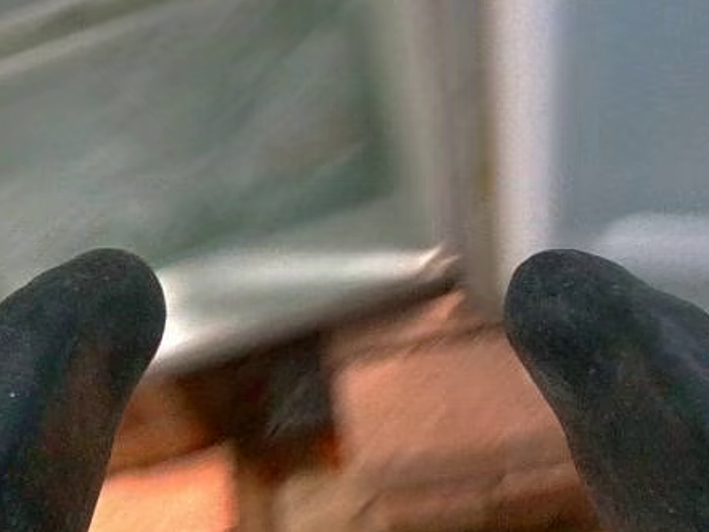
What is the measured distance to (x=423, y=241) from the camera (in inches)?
20.93

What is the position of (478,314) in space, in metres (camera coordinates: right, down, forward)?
(0.097, 0.038, 0.532)

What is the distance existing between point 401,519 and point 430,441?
0.091m

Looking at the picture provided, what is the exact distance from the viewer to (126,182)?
49.3 centimetres

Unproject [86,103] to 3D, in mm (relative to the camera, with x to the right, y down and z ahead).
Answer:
(-187, -113, 435)

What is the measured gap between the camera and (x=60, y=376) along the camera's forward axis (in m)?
0.064

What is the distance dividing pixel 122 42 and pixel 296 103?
0.135 metres

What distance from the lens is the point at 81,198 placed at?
0.490 metres

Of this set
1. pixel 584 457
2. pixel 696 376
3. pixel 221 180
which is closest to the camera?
pixel 696 376

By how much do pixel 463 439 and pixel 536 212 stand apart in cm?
24.2

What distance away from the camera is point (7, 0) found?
397 mm

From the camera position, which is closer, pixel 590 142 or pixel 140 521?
pixel 590 142

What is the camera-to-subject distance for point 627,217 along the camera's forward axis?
30.7 centimetres

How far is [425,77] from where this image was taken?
384mm

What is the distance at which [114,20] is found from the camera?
0.400 meters

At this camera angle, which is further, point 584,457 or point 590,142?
point 590,142

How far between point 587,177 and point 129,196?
34.9cm

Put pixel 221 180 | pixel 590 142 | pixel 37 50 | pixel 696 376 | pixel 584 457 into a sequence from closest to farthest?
pixel 696 376 → pixel 584 457 → pixel 590 142 → pixel 37 50 → pixel 221 180

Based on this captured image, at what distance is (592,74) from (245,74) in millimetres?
265

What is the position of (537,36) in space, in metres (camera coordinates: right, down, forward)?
(0.065, -0.082, 0.236)

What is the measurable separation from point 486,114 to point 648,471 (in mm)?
299

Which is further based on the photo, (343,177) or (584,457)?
(343,177)

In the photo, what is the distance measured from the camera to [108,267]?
0.085 metres
